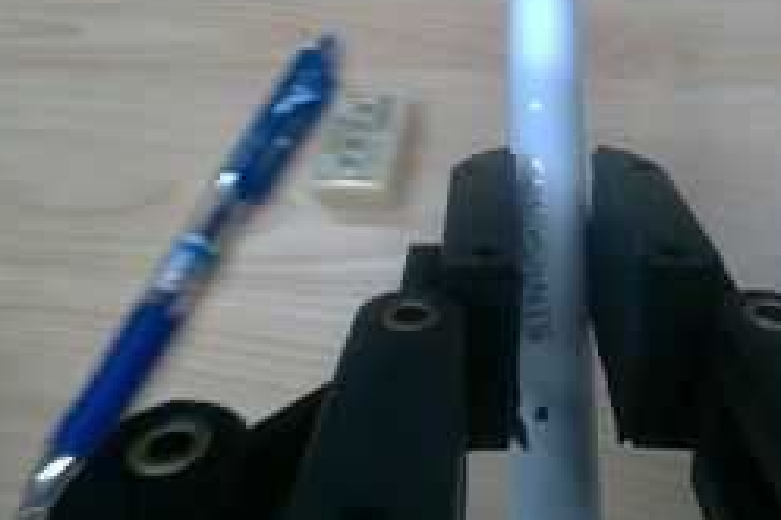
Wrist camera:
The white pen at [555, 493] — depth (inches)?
Approx. 3.4 in

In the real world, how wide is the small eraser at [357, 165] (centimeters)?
Approx. 2.2 cm

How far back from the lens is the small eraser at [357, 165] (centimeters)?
Approx. 18.1 cm

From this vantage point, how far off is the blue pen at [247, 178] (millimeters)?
Approx. 192 mm

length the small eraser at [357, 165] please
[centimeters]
Approx. 3.3 cm

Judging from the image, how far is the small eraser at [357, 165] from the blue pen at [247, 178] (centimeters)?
Approx. 3.5 cm

